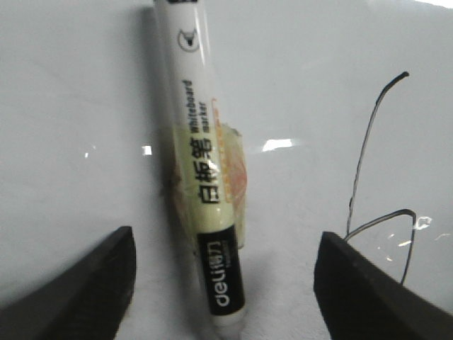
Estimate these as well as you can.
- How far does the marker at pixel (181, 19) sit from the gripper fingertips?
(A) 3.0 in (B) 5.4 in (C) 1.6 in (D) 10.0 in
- (A)
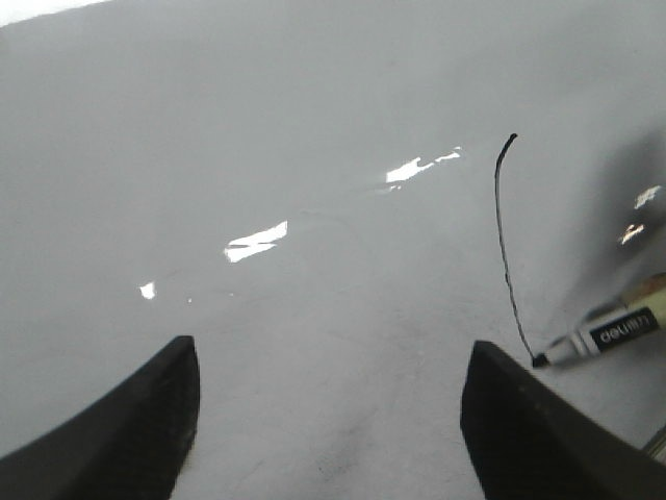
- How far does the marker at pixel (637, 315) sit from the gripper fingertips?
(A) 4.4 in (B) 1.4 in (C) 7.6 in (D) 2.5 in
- (C)
